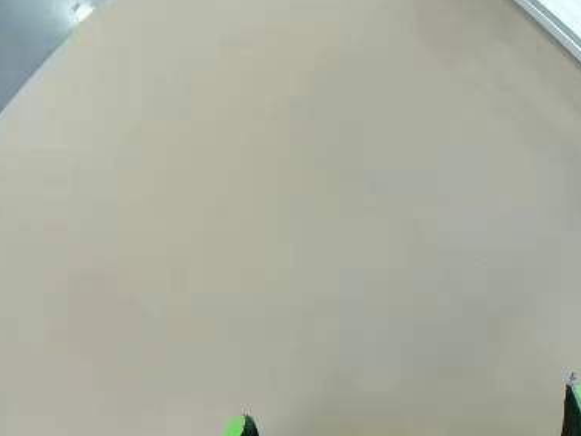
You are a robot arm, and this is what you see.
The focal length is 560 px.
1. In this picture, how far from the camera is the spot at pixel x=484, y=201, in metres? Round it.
Roughly 0.24 metres
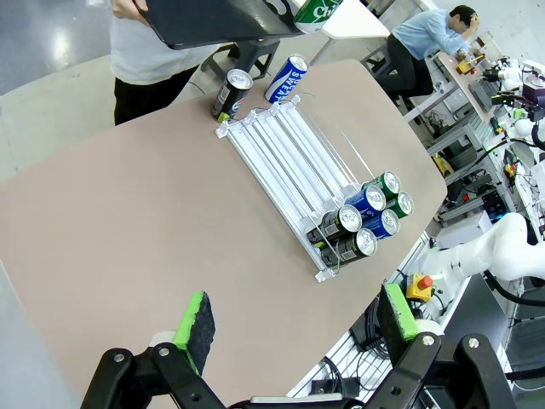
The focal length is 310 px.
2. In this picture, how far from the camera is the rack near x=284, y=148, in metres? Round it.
Roughly 0.68 metres
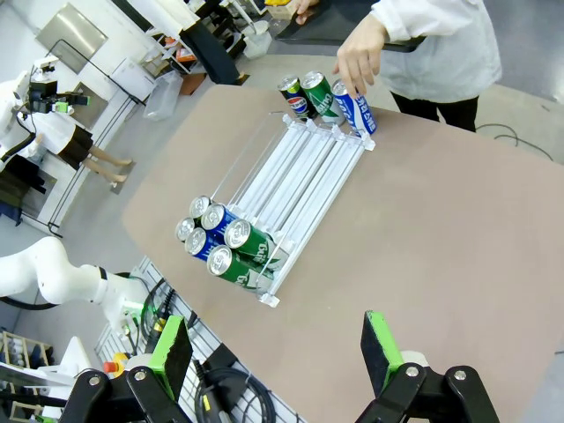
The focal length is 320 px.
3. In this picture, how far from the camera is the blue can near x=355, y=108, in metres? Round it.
Roughly 0.57 metres
